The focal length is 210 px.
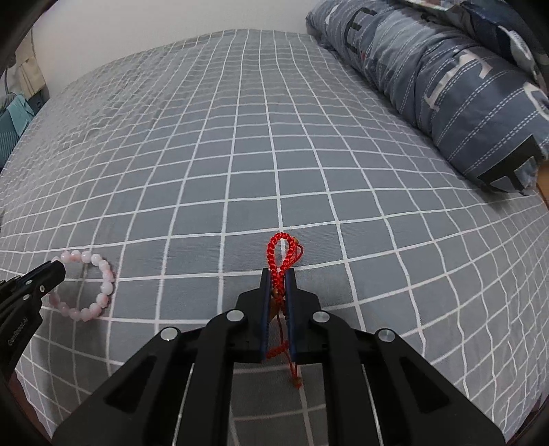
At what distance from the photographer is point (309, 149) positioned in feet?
0.829

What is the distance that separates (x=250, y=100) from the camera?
1.100 ft

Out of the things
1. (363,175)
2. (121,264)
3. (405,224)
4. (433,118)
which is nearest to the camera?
(121,264)

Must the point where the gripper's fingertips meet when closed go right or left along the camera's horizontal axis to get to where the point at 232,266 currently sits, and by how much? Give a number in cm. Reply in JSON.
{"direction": "left", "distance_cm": 3.8}

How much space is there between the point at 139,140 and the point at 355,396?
37.8 centimetres

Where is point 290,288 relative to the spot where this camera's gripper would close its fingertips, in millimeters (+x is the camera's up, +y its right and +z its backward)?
(5, 4, 31)

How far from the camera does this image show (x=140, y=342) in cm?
11.5

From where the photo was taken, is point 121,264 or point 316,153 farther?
point 316,153

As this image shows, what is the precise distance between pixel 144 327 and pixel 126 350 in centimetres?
2.8

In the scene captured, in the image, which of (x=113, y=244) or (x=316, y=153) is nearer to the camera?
(x=113, y=244)

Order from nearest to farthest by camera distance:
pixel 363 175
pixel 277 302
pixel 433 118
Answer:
pixel 277 302, pixel 363 175, pixel 433 118

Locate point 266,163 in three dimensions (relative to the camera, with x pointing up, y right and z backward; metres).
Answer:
(0.069, -0.016, -0.233)

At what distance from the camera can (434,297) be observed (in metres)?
0.139

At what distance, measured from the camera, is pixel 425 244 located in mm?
170

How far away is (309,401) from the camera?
10.4 centimetres

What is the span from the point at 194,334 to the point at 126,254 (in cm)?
14.1

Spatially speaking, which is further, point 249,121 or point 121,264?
point 249,121

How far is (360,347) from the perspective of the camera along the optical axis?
0.202 ft

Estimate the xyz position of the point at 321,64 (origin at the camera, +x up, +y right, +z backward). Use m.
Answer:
(0.470, 0.121, -0.486)

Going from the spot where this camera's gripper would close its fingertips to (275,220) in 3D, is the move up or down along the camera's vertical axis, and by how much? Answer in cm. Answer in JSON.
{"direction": "up", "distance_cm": 3.9}

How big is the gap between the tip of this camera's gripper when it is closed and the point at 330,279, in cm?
4.5

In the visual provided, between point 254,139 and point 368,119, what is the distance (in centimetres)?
21.7

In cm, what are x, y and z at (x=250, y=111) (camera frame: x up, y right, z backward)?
(18.4, -4.8, -31.0)

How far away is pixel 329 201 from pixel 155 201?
17.9 cm

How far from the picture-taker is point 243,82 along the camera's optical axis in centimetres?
39.1

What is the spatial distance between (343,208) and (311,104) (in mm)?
247

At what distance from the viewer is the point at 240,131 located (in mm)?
273
